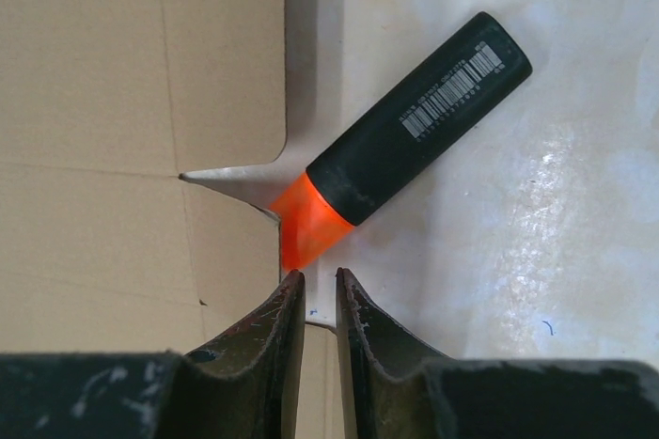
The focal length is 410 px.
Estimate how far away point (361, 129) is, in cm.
13.3
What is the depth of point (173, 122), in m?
0.16
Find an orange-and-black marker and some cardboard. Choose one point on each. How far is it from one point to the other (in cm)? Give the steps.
Orange-and-black marker: at (476, 68), depth ≈ 11.9 cm
Cardboard: at (107, 91), depth ≈ 16.8 cm
Difference across the image ≈ 13.6 cm
Depth difference = 16.8 - 11.9 = 4.9 cm
Total distance = √(difference across the image² + depth difference²) = √(13.6² + 4.9²) = 14.5 cm
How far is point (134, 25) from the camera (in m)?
0.16
